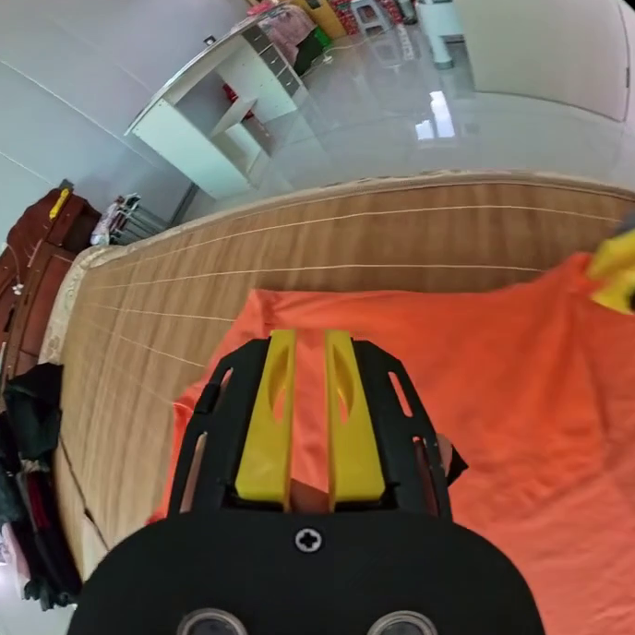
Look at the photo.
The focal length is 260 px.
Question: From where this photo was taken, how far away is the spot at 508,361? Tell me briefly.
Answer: In this image, the depth of the spot at 508,361 is roughly 21.4 cm.

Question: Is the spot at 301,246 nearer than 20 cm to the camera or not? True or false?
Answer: False

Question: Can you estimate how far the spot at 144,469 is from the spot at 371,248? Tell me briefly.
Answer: The spot at 371,248 and the spot at 144,469 sit about 59.9 cm from each other.

